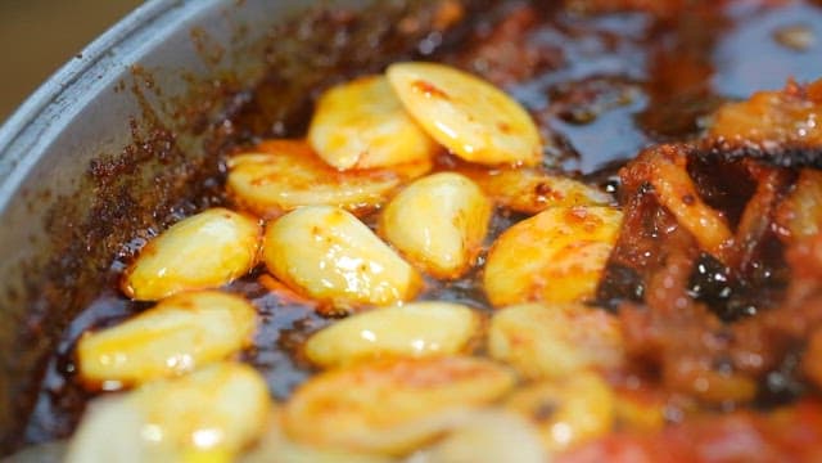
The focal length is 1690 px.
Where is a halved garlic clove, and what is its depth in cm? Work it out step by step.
Location: (391, 403)
Edges: (283, 421), (511, 377)
Apparent span = sqrt((511 - 283)^2 + (421 - 377)^2) = 232 px
Actual span ≈ 3.0 cm
Depth = focal length * actual span / apparent span = 1690 * 3.0 / 232 = 21.9 cm
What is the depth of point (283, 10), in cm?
29.1
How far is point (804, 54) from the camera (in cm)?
30.7
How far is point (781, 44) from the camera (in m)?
0.31
